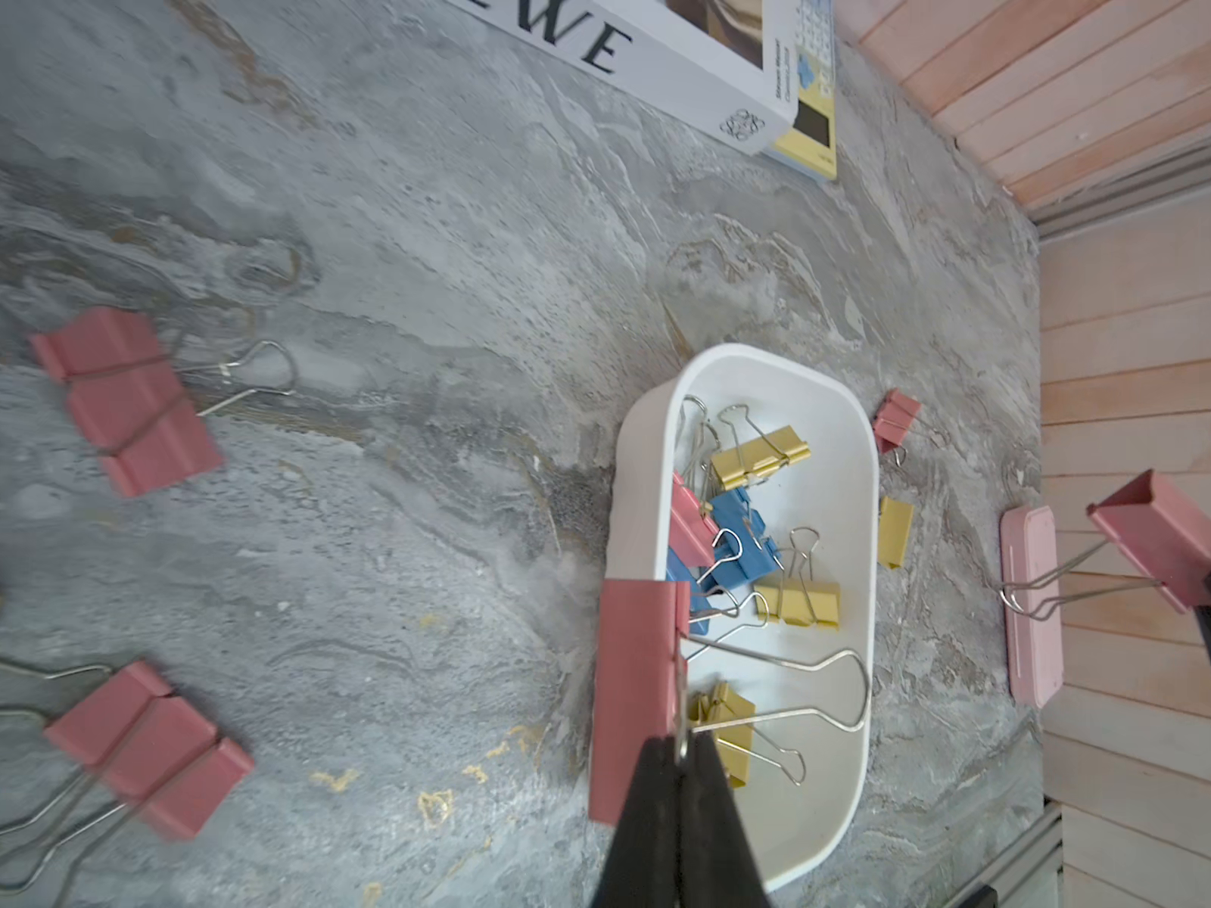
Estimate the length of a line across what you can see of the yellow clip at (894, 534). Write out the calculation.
Physical span ≈ 5.1 cm
Edge pixels: (891, 568), (897, 501)
Apparent span = √((897 - 891)² + (568 - 501)²) = 67 px
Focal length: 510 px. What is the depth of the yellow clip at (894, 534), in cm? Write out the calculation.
Distance = focal length × physical span / apparent span = 510 × 5.1 / 67 = 38.8 cm
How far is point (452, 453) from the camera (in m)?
0.224
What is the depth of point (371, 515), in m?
0.204
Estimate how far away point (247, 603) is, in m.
0.181
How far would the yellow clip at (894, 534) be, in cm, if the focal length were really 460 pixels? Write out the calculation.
Distance = focal length × physical span / apparent span = 460 × 5.1 / 67 = 35.0 cm
